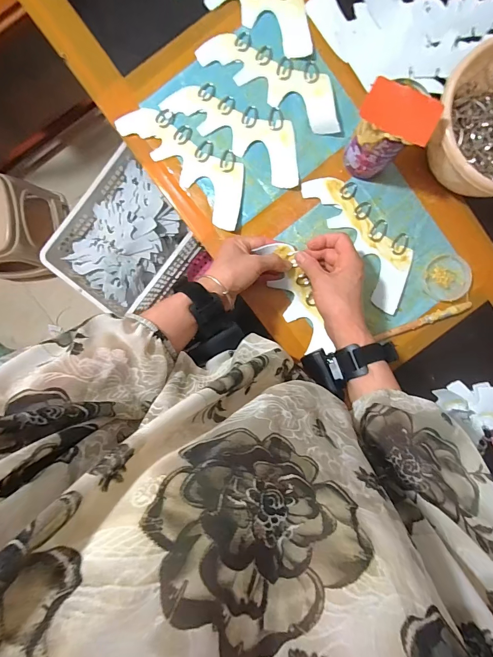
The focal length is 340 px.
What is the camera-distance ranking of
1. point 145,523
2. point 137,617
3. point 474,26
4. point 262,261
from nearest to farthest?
point 137,617 < point 145,523 < point 262,261 < point 474,26

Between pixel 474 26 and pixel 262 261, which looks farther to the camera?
pixel 474 26

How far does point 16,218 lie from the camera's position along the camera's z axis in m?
0.952

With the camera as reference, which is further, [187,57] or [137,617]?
[187,57]

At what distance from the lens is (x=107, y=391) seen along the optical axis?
12.18 inches

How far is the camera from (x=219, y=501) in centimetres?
17.1

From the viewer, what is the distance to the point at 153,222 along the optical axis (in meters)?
1.010

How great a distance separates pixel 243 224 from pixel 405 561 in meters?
0.426

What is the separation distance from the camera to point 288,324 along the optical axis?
0.503 meters

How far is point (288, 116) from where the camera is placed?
0.481 meters

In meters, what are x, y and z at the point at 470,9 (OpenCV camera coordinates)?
(0.301, -0.427, 0.462)

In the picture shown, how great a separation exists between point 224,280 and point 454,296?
338mm

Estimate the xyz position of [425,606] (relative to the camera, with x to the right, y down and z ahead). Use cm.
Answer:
(8.8, 13.7, 17.0)

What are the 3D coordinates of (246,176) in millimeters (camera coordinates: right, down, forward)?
(0, -216, 488)

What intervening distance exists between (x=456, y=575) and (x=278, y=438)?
14.6 cm

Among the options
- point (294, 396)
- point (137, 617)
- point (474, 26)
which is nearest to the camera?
point (137, 617)

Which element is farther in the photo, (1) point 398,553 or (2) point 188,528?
(1) point 398,553

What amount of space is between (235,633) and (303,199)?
1.559 feet

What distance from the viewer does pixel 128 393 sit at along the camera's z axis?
0.321 meters

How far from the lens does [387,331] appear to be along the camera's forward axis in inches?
19.56

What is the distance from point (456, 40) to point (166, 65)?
39.3 centimetres

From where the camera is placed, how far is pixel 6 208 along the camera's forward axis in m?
0.931

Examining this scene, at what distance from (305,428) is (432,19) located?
1.855 feet
